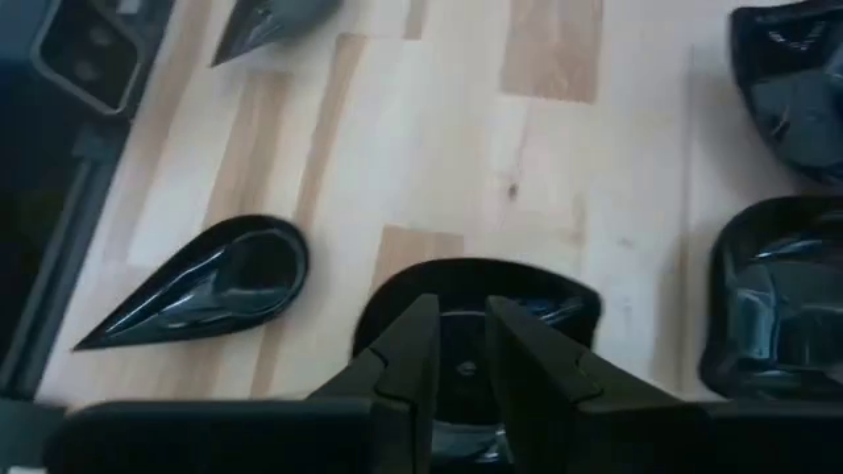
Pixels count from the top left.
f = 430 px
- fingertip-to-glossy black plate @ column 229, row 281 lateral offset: Left: 94 mm.
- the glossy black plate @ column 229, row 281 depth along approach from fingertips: 71 mm.
